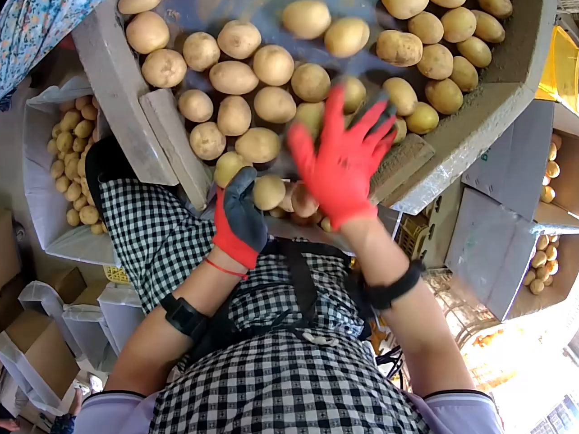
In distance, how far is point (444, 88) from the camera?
1.006 ft

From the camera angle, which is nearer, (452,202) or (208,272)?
(208,272)

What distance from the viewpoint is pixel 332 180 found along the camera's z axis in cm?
31.5

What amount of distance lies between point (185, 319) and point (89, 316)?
1266mm

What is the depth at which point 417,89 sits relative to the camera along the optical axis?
13.36 inches

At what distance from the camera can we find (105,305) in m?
1.011

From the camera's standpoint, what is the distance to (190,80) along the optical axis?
0.334 metres

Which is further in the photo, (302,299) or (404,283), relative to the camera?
(302,299)

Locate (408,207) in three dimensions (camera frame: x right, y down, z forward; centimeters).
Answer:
(15.4, -1.3, 33.5)

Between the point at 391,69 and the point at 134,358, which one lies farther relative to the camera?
the point at 391,69

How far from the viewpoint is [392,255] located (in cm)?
31.3

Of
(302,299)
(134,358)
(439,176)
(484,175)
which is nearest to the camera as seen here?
(134,358)

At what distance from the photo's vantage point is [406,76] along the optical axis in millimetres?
337

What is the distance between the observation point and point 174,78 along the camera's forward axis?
29.9 cm

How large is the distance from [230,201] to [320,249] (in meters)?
0.253

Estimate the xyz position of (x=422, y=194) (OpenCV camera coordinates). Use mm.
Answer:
(171, -29, 328)

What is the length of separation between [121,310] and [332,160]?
118.9cm

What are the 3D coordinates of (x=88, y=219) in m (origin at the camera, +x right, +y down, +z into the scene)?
(-0.590, 0.004, 0.656)

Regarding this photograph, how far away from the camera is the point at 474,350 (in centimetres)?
77.5

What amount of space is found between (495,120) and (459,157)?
7.6cm

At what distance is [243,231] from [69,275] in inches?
62.27

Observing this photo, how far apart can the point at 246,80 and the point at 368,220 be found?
22.3cm

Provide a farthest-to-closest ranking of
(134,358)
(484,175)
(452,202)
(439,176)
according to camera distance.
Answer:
(452,202) > (484,175) > (439,176) > (134,358)
